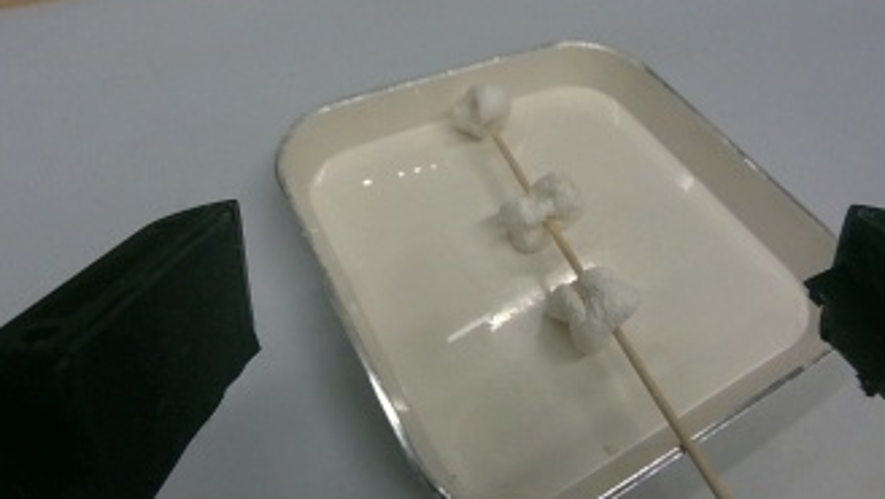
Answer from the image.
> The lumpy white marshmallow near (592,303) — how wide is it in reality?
2.0 cm
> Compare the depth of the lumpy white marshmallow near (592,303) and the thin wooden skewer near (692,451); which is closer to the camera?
the thin wooden skewer
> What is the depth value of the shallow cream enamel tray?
15.7 cm
